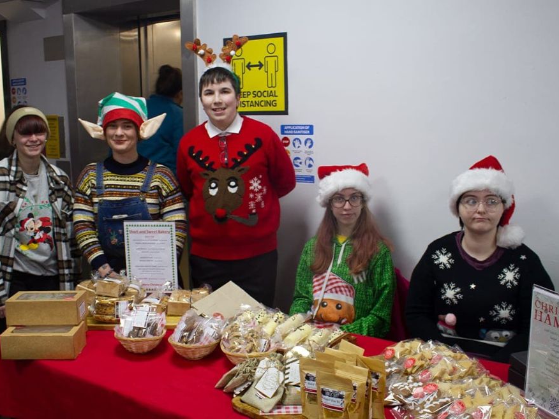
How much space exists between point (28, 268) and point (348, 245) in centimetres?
161

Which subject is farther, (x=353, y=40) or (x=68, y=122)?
(x=68, y=122)

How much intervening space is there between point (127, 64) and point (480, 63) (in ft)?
8.98

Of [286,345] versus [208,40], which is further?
[208,40]

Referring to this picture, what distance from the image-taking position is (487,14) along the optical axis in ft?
8.64

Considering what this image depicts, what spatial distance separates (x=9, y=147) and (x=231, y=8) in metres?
1.53

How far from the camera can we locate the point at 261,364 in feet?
5.54

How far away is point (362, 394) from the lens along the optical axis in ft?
4.60

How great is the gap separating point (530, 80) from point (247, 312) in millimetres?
1683

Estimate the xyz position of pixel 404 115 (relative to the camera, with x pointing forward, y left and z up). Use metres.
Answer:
(2.93, -0.66, 0.50)

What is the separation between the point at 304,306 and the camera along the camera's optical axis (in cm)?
264

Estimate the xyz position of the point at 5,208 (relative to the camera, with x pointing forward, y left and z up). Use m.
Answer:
(2.69, 1.32, 0.01)

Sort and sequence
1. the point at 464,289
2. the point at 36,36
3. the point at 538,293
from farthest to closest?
the point at 36,36 > the point at 464,289 > the point at 538,293

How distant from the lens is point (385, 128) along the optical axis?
9.84ft

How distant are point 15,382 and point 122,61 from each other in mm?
2916

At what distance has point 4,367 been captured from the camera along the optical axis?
2.03 m

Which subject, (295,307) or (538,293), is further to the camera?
(295,307)

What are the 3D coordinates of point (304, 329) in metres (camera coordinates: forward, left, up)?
(1.95, -0.09, -0.42)

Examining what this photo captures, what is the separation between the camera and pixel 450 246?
2.38 metres

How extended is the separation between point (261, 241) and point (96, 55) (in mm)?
2177

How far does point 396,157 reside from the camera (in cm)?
299

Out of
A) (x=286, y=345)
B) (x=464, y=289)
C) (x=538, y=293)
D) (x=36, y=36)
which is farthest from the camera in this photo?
(x=36, y=36)

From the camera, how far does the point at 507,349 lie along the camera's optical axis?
2.14 metres
